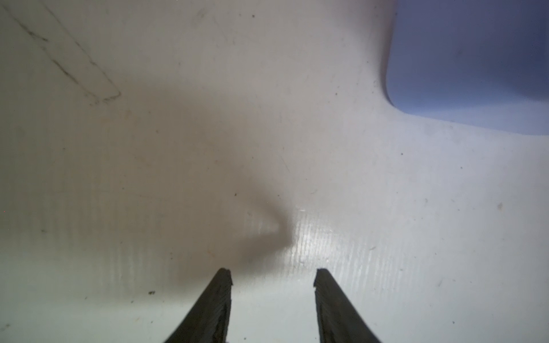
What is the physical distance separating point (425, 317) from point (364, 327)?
13.5 cm

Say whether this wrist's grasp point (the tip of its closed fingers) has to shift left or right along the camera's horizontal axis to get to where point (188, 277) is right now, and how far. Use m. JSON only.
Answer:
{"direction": "left", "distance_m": 0.046}

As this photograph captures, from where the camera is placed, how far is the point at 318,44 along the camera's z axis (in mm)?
98

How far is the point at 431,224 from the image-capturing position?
5.20 inches

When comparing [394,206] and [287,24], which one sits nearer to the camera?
[287,24]

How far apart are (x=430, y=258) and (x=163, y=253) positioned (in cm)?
17.5

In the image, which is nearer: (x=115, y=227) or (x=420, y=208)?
(x=115, y=227)

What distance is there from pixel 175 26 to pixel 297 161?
0.083 metres

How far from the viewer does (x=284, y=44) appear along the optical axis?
0.312 feet

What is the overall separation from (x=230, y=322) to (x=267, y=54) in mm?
142

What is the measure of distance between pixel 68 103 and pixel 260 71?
8.5 centimetres

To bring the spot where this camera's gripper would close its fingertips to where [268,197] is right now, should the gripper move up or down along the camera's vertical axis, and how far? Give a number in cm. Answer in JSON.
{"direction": "up", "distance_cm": 3.7}

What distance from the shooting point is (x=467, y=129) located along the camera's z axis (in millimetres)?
126

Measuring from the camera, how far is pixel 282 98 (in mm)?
99

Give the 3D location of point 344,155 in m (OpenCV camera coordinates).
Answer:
(0.041, -0.009, 0.111)

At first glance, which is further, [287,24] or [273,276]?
[273,276]

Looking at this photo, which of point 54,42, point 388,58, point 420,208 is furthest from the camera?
point 420,208

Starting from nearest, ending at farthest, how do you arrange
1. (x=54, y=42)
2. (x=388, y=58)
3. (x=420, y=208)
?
1. (x=54, y=42)
2. (x=388, y=58)
3. (x=420, y=208)

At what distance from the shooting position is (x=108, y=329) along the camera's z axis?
3.91 inches

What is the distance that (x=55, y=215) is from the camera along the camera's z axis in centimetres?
8.7

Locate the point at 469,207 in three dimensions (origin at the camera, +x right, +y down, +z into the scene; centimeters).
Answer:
(14.0, 2.5, 13.7)

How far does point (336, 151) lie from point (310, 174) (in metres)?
0.020

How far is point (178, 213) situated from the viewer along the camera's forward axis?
0.098 metres

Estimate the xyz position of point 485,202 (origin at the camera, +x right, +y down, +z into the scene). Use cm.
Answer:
(15.5, 2.1, 14.0)

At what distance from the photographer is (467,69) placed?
6.9 cm

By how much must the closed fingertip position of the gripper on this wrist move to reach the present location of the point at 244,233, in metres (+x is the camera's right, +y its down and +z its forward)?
(-0.016, -0.018, 0.014)

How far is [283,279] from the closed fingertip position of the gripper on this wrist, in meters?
0.027
